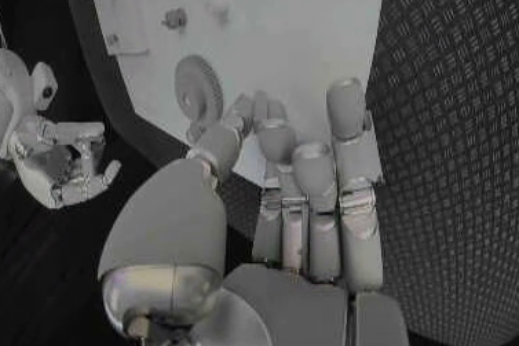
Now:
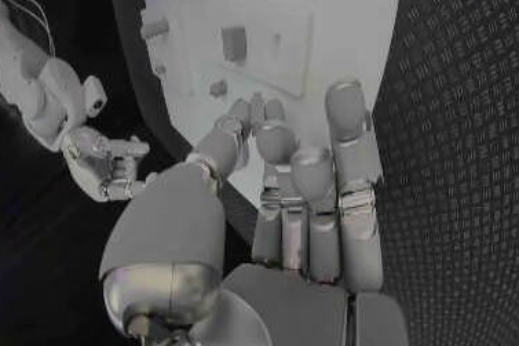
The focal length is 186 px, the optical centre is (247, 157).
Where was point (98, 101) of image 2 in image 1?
[47, 88]
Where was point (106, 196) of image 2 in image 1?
[61, 200]
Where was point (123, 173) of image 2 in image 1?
[79, 170]
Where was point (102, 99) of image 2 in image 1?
[52, 87]
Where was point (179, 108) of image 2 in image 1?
[138, 83]
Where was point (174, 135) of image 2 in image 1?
[139, 126]
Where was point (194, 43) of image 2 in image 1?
out of view
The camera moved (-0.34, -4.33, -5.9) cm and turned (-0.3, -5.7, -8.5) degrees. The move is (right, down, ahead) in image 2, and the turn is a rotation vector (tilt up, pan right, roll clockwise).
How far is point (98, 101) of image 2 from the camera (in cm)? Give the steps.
Match in image 1: (47, 88)
Lens distortion: too large to triangulate
Depth ≈ 25.1 cm
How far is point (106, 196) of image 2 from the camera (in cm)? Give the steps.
Match in image 1: (61, 200)
Lens distortion: too large to triangulate
Depth ≈ 25.8 cm
